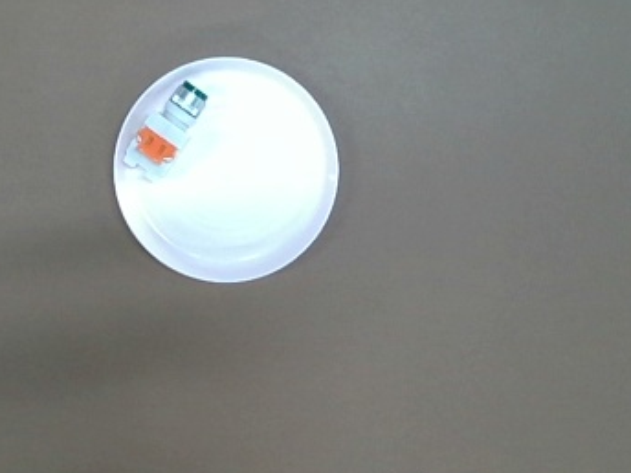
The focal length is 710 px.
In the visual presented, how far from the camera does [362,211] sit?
610 millimetres

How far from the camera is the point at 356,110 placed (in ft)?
1.96

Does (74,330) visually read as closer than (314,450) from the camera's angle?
Yes

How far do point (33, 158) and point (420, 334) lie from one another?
1.194 ft

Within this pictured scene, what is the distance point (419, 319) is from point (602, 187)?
0.621 ft

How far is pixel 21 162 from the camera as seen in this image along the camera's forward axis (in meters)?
0.57

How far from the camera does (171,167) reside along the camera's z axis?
0.58m

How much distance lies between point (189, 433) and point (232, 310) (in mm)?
118

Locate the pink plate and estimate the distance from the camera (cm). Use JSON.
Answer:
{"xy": [252, 186], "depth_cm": 59.1}

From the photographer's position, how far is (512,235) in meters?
0.63

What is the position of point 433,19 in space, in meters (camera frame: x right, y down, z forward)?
(0.095, -0.177, 0.593)

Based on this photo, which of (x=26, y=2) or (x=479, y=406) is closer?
(x=26, y=2)

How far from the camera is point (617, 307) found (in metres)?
0.65

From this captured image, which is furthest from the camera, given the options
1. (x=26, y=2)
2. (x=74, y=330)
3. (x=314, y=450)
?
(x=314, y=450)

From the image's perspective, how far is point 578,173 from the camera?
0.62 meters

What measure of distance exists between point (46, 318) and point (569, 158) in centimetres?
46.5

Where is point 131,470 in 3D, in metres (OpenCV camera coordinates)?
(-0.165, 0.210, 0.621)

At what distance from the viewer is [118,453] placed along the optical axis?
61.8cm
